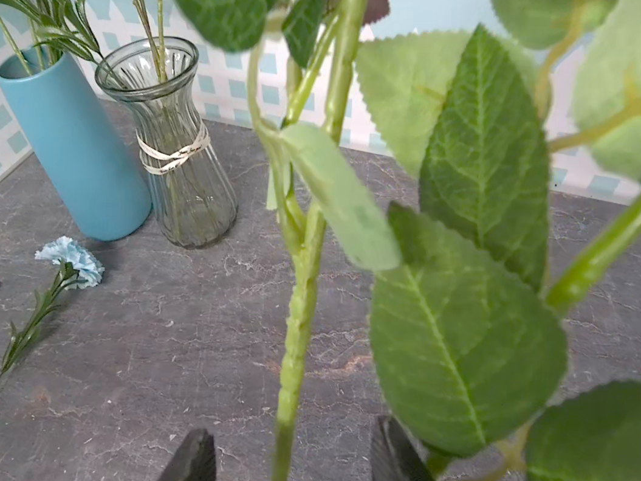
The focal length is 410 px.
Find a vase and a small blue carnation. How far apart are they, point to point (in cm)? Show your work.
Vase: pixel (84, 154), depth ≈ 45.4 cm
Small blue carnation: pixel (63, 250), depth ≈ 46.6 cm
Difference across the image ≈ 10.5 cm
Depth difference = 46.6 − 45.4 = 1.2 cm
Straight-line distance = √(difference across the image² + depth difference²) = √(10.5² + 1.2²) = 10.6 cm
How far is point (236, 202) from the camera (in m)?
0.530
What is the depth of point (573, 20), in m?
0.076
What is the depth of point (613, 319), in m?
0.423
